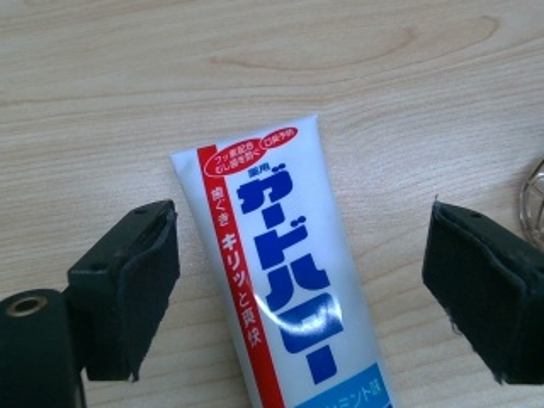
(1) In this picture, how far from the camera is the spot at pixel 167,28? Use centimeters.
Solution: Its depth is about 18.0 cm.
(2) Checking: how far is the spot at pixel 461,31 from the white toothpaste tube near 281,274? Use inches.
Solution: Roughly 6.0 in in a straight line.
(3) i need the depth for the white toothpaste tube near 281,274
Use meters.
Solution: Around 0.113 m.
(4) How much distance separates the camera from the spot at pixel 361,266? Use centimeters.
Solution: I'd say 14.3 cm.
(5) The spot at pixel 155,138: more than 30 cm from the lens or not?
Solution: No
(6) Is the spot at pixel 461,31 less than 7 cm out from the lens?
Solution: No
